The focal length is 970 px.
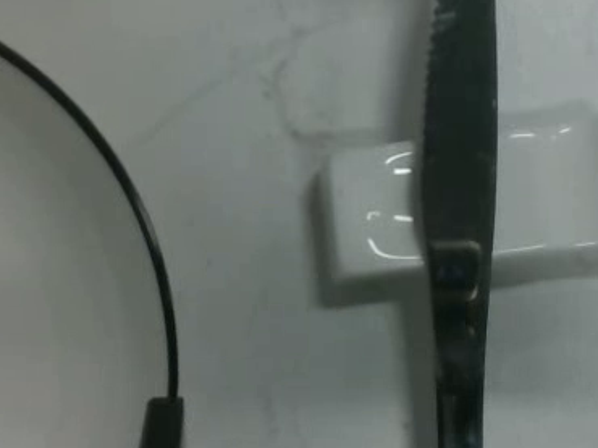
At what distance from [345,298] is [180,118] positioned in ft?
0.203

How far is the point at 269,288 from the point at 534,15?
0.095 metres

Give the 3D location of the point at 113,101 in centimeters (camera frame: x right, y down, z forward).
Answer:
(-4.8, -3.2, 25.0)

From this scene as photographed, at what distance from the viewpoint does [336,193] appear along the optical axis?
23.1 cm

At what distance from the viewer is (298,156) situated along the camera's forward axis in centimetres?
24.7

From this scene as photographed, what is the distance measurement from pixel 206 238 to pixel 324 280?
31 millimetres

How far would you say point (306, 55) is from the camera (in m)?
0.251

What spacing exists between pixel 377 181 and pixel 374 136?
0.021 meters

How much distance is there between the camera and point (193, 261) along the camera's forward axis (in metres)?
0.243

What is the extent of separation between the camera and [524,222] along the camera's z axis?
0.753ft

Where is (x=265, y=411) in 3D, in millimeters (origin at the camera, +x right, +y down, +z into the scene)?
(-8, 46, 237)

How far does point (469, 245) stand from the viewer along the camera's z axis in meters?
0.227

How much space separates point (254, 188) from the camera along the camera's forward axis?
0.806ft

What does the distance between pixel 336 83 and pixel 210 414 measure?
3.50 inches

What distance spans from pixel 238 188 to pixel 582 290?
8.7 cm

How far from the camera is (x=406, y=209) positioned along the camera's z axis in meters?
0.228

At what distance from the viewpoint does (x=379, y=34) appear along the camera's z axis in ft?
0.825

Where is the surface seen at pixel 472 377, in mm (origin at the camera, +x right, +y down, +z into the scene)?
(40, 36, 231)
